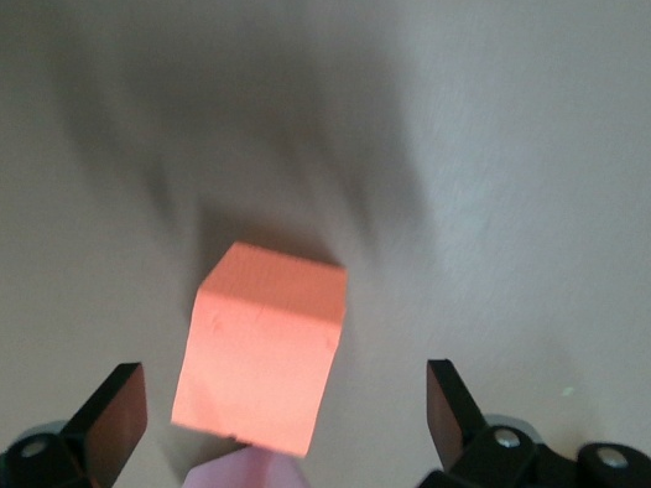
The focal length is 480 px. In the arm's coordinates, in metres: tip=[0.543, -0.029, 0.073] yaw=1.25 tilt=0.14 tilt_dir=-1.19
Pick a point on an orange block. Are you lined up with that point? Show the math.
Orange block: pixel (270, 309)
Going straight down, the gripper lands at: (295, 336)
Offset right in the picture ≈ -0.010 m
Offset up in the picture ≈ 0.010 m
Picture right, in the arm's axes = (cos(yaw), sin(yaw)) = (cos(1.25), sin(1.25)) = (0.315, 0.949)
Picture up, in the arm's axes = (-sin(yaw), cos(yaw)) = (-0.949, 0.315)
Move = offset right · picture right + offset up · picture up = -0.010 · (0.315, 0.949) + 0.010 · (-0.949, 0.315) = (-0.013, -0.006) m
Target = tip + move = (0.543, -0.029) + (-0.013, -0.006) = (0.530, -0.035) m
Length of the move = √((-0.013)² + (-0.006)²) = 0.014 m
Lined up (within 0.02 m)? 0.014 < 0.02, so yes
